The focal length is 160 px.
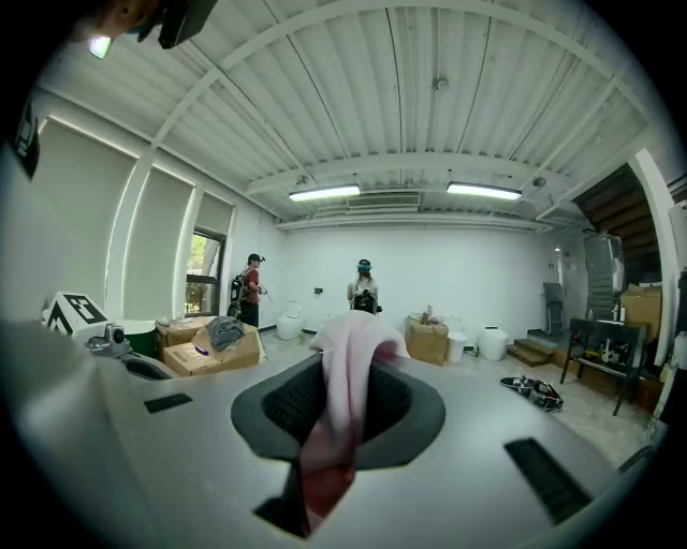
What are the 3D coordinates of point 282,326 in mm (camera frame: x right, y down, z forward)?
(-1226, 1112, 3125)

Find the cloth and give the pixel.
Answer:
[349, 343]

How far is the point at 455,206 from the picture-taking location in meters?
2.752

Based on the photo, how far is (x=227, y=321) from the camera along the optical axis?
1.398m

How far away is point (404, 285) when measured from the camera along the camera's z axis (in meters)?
3.097

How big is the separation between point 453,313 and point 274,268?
13.202 ft

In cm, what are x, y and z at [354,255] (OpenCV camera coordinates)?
(25.7, -35.7, 348.7)

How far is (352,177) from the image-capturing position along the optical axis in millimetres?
2363

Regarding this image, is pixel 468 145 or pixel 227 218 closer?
pixel 468 145

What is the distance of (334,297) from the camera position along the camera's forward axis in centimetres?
351.1

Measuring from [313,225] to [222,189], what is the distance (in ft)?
6.455

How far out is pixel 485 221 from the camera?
7.770 feet

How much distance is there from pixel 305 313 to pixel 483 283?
3854 mm

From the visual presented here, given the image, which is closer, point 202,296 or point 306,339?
point 202,296

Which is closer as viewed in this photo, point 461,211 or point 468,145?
point 468,145

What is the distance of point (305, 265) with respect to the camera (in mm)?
3827

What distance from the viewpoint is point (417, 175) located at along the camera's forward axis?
6.970 feet

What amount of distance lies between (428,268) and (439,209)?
50.44 inches
